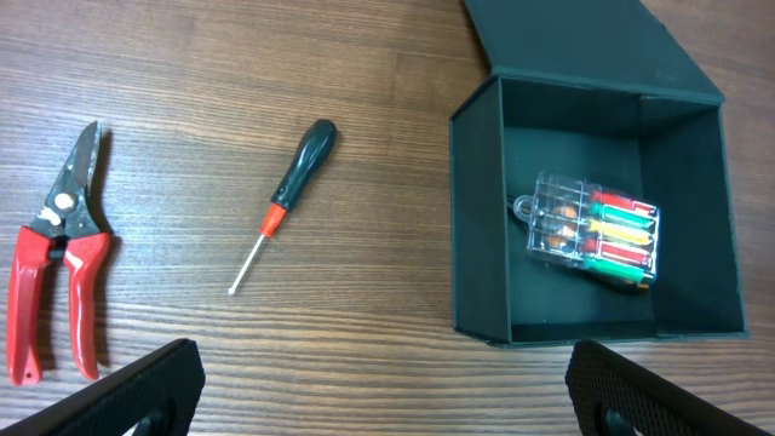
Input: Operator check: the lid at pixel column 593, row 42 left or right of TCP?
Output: Right.
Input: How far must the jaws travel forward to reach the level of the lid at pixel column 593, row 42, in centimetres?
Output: 27 centimetres.
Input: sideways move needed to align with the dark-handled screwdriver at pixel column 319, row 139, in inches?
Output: Left 2 inches.
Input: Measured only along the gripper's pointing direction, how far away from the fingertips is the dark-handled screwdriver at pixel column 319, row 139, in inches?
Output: 9 inches.
